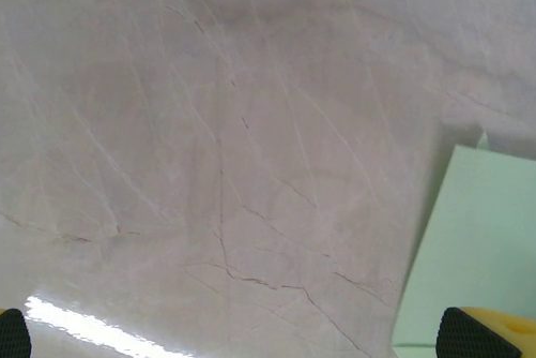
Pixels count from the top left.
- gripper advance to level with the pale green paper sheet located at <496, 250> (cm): 10.1
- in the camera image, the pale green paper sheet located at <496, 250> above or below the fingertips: above
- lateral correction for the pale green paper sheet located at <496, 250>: right
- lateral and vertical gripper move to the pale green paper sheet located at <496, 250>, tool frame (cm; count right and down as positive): [13.4, 5.4]
